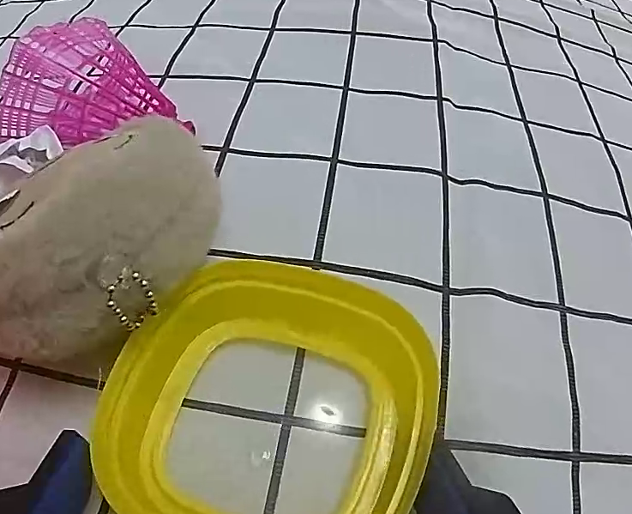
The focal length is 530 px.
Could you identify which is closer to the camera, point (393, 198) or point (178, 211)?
point (178, 211)

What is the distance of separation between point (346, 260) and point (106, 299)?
0.238 feet

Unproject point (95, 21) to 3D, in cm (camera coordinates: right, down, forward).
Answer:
(-8.2, -9.4, 17.8)

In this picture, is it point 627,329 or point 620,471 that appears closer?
point 620,471

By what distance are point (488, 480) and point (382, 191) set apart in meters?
0.095

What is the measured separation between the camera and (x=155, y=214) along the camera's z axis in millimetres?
109

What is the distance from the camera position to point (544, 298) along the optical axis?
0.490ft

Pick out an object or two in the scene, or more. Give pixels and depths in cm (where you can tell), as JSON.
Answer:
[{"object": "yellow square lid", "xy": [269, 423], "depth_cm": 12.2}, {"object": "beige fuzzy pouch", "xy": [85, 238], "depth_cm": 10.2}, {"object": "pink mesh basket", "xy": [76, 84]}]

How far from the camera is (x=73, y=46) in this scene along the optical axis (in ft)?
0.534

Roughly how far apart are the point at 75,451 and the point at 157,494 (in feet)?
0.070

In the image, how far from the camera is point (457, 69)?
223 mm

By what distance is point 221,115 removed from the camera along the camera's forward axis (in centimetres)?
19.5

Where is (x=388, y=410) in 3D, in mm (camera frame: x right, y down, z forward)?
(18, 36, 122)

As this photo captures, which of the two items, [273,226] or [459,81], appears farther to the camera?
[459,81]

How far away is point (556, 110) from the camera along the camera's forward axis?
0.695 feet

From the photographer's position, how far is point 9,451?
4.40 inches

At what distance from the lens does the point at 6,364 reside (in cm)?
12.7

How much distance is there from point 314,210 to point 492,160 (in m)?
0.072
